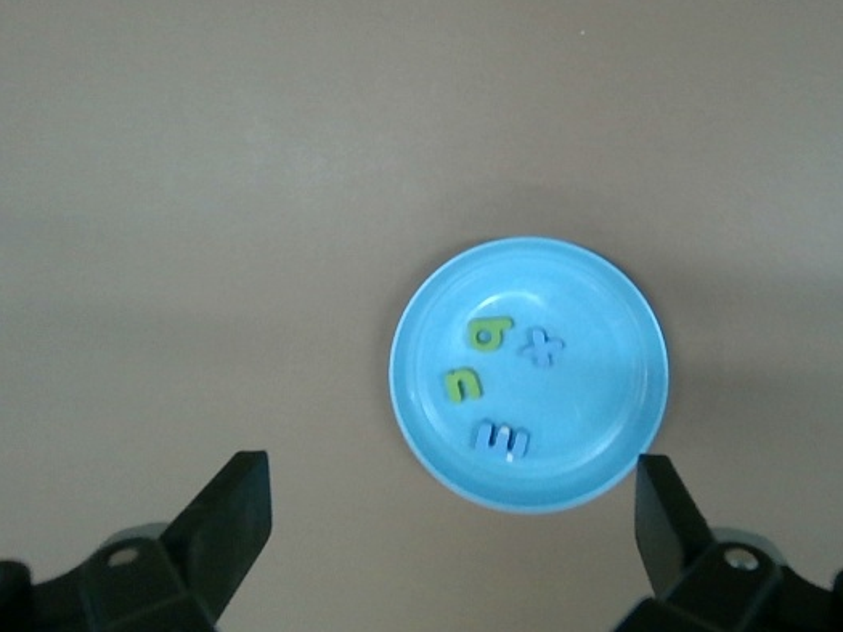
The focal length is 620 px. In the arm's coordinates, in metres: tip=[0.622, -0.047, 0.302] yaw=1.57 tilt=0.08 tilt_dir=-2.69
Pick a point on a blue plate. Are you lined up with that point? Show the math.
Blue plate: pixel (530, 360)
Where the gripper would land: (494, 333)
Gap right in the picture ≈ 0.027 m
Gap up in the picture ≈ -0.021 m
Picture right, in the arm's axes = (cos(yaw), sin(yaw)) = (cos(1.57), sin(1.57)) = (0.001, 1.000)
Picture up, in the arm's axes = (-sin(yaw), cos(yaw)) = (-1.000, 0.001)
Move = gap right · picture right + gap up · picture up = 0.027 · (0.001, 1.000) + (-0.021) · (-1.000, 0.001) = (0.021, 0.027) m
Target = tip + move = (0.622, -0.047) + (0.021, 0.027) = (0.643, -0.020) m
Length of the move = √(0.021² + 0.027²) = 0.034 m
Lined up (within 0.02 m)? 0.034 ≥ 0.02, so no
